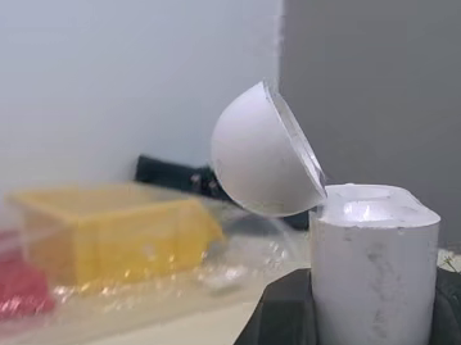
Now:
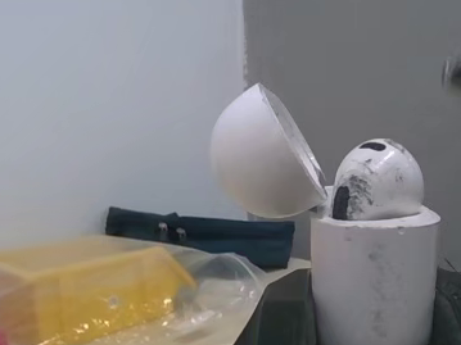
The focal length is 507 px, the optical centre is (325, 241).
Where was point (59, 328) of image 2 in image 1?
[99, 273]
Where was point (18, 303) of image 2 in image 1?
[60, 245]
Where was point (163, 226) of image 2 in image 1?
[196, 179]
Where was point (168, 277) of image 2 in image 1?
[201, 230]
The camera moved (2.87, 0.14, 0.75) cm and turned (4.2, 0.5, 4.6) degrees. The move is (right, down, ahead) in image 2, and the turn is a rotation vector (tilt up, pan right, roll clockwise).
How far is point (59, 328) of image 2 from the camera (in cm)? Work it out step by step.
Same point in image 1: (99, 273)
Lens distortion: small
With the camera's turn undone = (99, 273) rotated by (-4.2, -0.5, -4.6) degrees = (97, 329)
Parallax in x = 97 - 59 = 38 px
Pixels from centre = 97 - 325 = -228 px
Depth = (focal length · move right - pixels from centre · move ahead) / parallax = (507 · 2.87 - (-228) · 0.75) / 38 = (1455.09 - (-171)) / 38 = 1626.09 / 38 = 42.8 cm
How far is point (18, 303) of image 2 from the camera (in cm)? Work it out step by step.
Same point in image 1: (60, 245)
Lens distortion: small
With the camera's turn undone = (60, 245) rotated by (-4.2, -0.5, -4.6) degrees = (56, 304)
Parallax in x = 56 - 18 = 38 px
Pixels from centre = 56 - 325 = -269 px
Depth = (focal length · move right - pixels from centre · move ahead) / parallax = (507 · 2.87 - (-269) · 0.75) / 38 = (1455.09 - (-201.75)) / 38 = 1656.84 / 38 = 43.6 cm
